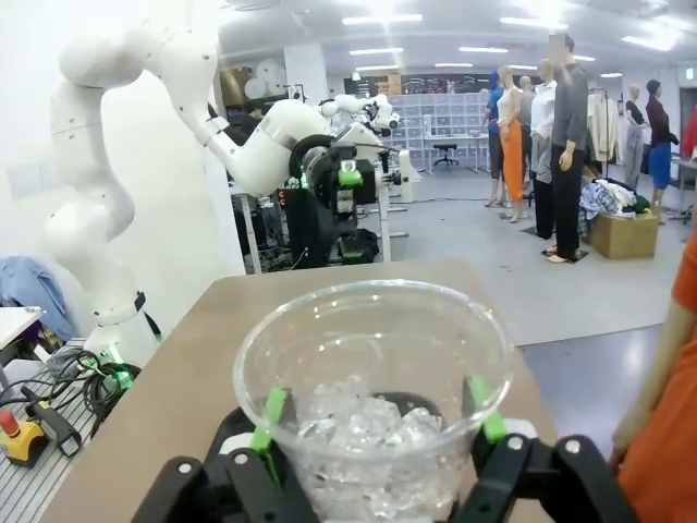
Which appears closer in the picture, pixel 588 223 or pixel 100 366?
pixel 100 366

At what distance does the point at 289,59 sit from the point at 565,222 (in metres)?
4.28

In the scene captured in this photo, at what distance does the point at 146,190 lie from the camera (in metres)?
1.72

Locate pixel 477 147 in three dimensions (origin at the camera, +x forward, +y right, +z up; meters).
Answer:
(5.472, 2.021, 1.881)

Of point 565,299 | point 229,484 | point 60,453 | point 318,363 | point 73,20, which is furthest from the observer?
point 565,299

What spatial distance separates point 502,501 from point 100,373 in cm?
81.9

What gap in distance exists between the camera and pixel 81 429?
1.959 feet

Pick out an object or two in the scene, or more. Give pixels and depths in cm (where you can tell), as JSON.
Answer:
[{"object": "iced cup", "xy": [370, 349], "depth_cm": 17.3}, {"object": "orange sleeve", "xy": [687, 286]}]

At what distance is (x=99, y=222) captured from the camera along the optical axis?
2.147ft

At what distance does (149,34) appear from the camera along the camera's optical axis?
20.51 inches

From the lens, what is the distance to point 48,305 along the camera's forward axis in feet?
6.14

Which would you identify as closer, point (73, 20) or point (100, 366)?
point (100, 366)

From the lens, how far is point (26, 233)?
1.88 meters

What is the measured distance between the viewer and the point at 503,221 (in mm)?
3881

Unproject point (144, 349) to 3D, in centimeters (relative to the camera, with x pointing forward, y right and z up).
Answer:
(77.2, -42.3, -16.1)

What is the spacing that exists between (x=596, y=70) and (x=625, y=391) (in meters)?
6.17

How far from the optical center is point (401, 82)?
5.12 m

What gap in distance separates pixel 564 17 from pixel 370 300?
5341 mm
